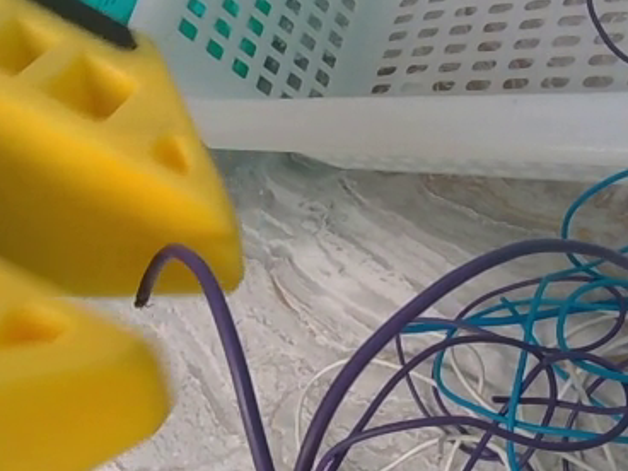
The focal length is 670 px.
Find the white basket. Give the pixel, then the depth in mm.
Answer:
(451,133), 165 mm

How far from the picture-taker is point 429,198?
285 mm

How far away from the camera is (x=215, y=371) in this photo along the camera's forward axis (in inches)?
12.07

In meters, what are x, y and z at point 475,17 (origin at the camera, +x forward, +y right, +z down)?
(0.301, 0.070, -0.095)

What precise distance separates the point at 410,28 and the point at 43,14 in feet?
0.81

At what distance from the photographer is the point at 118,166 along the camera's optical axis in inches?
3.36

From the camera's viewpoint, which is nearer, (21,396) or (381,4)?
(21,396)

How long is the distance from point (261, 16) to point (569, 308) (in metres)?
0.17

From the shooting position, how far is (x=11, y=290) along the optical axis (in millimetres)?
67

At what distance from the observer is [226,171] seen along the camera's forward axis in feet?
1.17

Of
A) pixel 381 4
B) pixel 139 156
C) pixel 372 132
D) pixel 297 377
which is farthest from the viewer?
pixel 381 4

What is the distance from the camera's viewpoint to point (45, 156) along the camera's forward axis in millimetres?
89

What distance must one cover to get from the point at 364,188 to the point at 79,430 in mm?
244

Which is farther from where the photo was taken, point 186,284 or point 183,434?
point 183,434

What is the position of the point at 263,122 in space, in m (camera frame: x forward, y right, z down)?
(0.200, -0.015, -0.034)

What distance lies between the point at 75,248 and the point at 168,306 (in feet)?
0.79

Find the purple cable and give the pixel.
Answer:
(239, 389)

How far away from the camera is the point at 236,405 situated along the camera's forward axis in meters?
0.29

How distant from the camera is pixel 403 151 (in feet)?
0.56
